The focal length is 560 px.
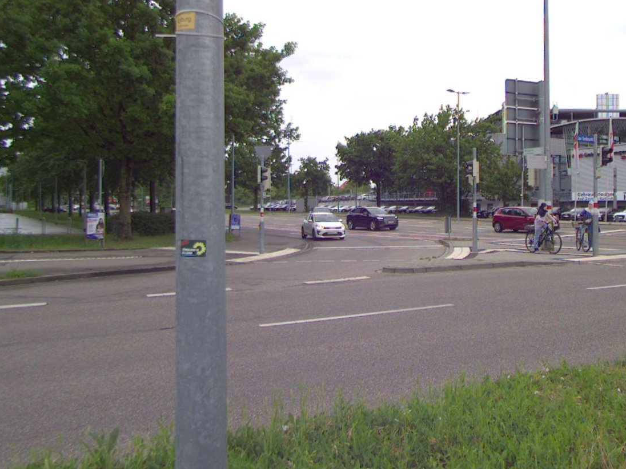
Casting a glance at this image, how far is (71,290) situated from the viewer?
1014cm

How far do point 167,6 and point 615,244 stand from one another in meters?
20.2

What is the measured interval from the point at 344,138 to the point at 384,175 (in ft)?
25.2

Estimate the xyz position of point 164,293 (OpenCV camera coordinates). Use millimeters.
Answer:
(-2462, 932, 9724)

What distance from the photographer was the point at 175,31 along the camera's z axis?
79.9 inches

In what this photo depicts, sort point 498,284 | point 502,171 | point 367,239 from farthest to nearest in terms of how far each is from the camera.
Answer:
point 502,171, point 367,239, point 498,284

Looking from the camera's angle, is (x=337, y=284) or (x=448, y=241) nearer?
(x=337, y=284)

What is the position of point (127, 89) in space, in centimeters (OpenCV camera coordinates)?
(-773, -590, 2397)

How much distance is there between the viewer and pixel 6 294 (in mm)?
9935

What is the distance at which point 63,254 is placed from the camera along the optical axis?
16567 mm

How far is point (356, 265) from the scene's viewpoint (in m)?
13.4

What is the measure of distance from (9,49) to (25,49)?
920 millimetres

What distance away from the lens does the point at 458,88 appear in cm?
4425

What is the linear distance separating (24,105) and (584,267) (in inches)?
739

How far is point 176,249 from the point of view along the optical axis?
62.9ft

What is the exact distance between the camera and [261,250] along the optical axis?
2011 centimetres

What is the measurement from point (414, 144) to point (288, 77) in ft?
124

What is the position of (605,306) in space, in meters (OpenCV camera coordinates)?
(4.13, 0.99, 7.72)

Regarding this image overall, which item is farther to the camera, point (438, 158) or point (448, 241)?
point (438, 158)

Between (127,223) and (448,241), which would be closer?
(448,241)

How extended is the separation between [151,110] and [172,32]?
24.1 metres

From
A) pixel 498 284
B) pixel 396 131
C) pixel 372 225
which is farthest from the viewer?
pixel 396 131

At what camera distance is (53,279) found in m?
12.3
